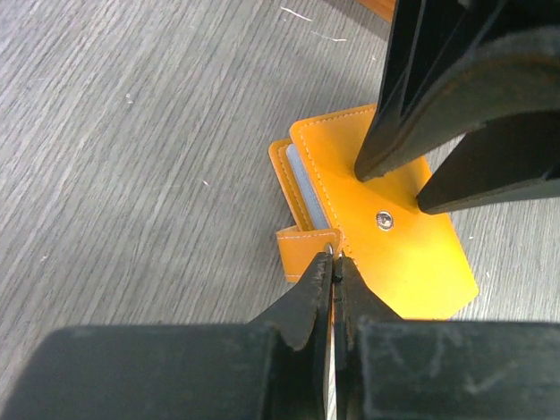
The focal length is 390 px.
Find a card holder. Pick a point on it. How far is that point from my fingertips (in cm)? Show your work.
Where the fingertips would meet: at (331, 263), depth: about 14.9 cm
Card holder: at (400, 241), depth: about 17.0 cm
Forward = object depth - fingertip depth = 17.0 - 14.9 = 2.1 cm
Right of the fingertips: about 3.0 cm
Down from the fingertips: about -0.7 cm
Straight-line distance = sqrt(forward^2 + right^2 + down^2) = sqrt(2.1^2 + 3.0^2 + (-0.7)^2) = 3.7 cm
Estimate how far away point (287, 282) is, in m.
0.18
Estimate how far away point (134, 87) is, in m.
0.17
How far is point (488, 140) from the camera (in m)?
0.14
